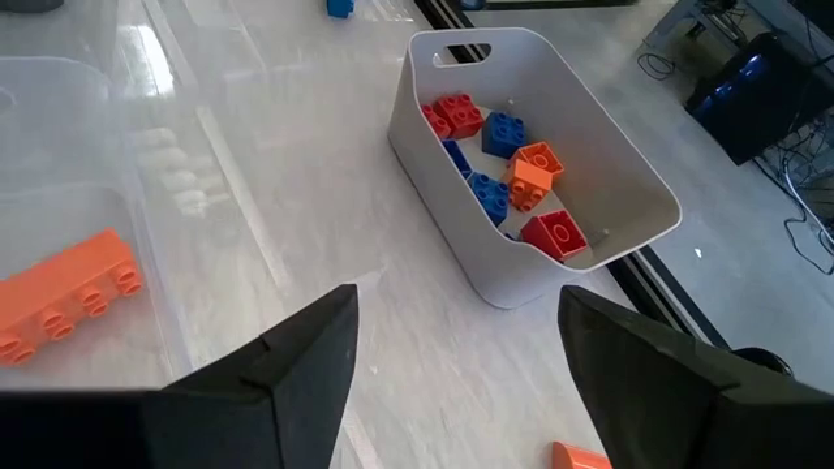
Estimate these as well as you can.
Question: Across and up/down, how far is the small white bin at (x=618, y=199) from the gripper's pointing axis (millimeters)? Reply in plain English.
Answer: To center the small white bin at (x=618, y=199) on the tool axis, the gripper moves 144 mm right and 34 mm down.

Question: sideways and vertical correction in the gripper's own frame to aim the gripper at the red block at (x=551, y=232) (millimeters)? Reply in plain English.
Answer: Aligning the claw with the red block at (x=551, y=232) in the tool frame takes 80 mm right and 43 mm down.

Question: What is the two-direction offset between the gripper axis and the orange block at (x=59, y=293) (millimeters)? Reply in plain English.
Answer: To center the orange block at (x=59, y=293) on the tool axis, the gripper moves 162 mm left and 30 mm down.

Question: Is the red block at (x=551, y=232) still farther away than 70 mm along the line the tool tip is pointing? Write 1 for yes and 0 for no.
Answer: 1

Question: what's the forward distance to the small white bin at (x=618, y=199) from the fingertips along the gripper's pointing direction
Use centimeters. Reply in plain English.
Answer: The forward distance from the fingertips along the approach axis to the small white bin at (x=618, y=199) is 22 cm.

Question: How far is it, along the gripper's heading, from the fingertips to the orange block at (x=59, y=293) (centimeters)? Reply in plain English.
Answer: Along where the gripper points, the separation between its tips and the orange block at (x=59, y=293) is 6 cm.

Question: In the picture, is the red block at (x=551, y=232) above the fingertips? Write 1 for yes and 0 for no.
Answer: 1.

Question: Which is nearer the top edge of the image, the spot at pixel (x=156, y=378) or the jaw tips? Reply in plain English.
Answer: The jaw tips are nearer the top of the image than the spot at pixel (x=156, y=378).

